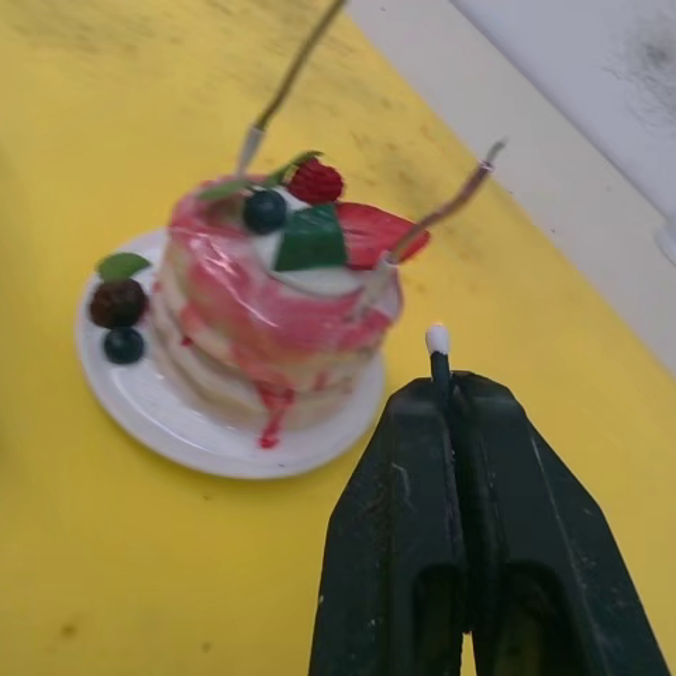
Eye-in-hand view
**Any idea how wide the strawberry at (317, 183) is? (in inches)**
0.6 in.

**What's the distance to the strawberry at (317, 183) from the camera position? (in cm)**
17.9 cm.

